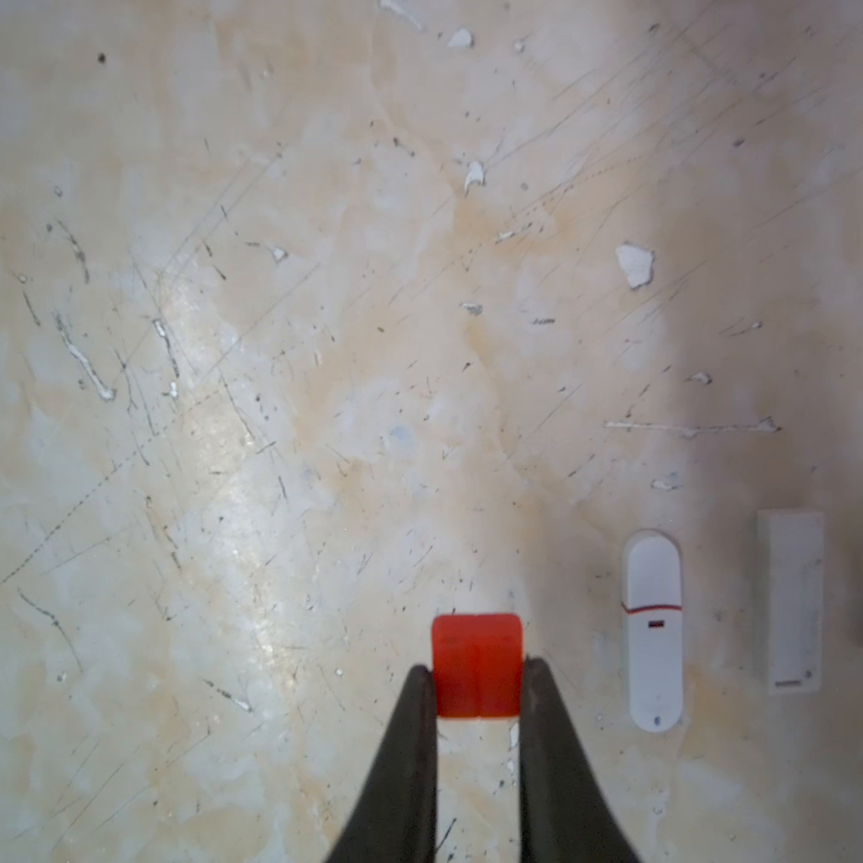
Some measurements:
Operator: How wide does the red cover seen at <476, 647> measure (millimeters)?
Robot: 17
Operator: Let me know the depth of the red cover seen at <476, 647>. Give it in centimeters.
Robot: 9.0
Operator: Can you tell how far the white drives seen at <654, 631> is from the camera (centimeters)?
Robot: 15.3
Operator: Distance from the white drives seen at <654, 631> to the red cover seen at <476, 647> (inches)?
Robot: 3.5
